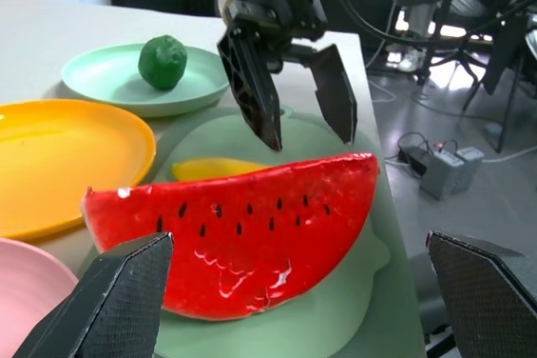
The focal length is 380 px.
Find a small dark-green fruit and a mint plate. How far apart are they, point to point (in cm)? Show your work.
Small dark-green fruit: pixel (163, 63), depth ≈ 40.7 cm
Mint plate: pixel (105, 76), depth ≈ 44.8 cm
Offset across the image ≈ 8.1 cm
Depth offset = 44.8 - 40.7 = 4.1 cm
Distance = sqrt(offset across the image^2 + depth offset^2) = sqrt(8.1^2 + 4.1^2) = 9.1 cm
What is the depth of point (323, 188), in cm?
20.1
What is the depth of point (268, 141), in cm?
24.8
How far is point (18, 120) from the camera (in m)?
0.342
